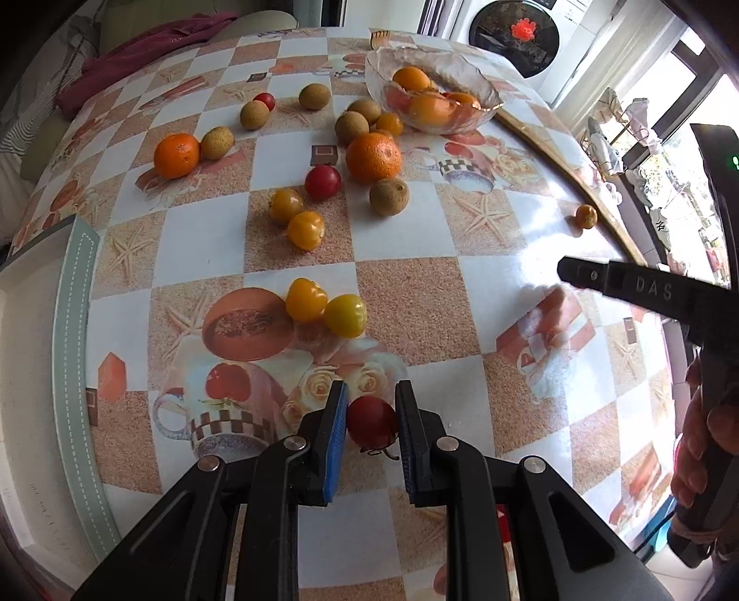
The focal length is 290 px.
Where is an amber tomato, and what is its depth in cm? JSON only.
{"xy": [306, 299], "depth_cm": 13.6}
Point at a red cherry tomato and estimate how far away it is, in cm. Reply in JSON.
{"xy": [322, 180], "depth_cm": 15.9}
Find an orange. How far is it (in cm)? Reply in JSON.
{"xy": [373, 155], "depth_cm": 15.7}
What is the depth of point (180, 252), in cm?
15.1
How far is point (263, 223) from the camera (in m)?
0.164
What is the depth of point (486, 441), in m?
0.145
